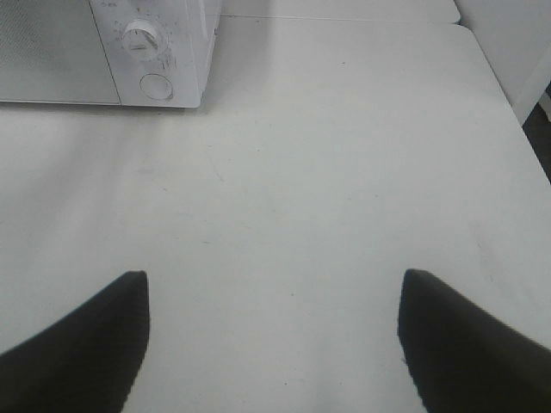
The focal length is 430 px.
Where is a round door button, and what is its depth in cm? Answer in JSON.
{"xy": [155, 85], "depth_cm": 49.0}
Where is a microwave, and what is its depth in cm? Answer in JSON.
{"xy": [163, 33], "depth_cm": 44.0}
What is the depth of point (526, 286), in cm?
40.2
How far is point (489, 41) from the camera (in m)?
0.637
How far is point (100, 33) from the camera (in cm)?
44.2
